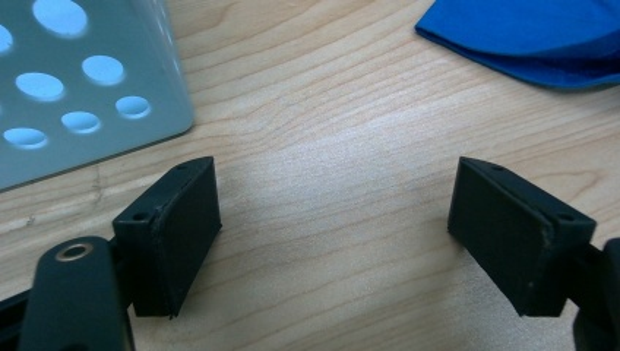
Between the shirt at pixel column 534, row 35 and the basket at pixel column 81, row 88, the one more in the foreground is the basket.
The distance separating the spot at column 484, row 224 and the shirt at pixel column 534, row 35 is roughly 109 mm.
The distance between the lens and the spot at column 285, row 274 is 95 mm.
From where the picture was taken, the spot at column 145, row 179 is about 109 mm away.
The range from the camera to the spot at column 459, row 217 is 86 mm.
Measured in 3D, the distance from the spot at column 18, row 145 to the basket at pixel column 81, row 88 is 30 mm.
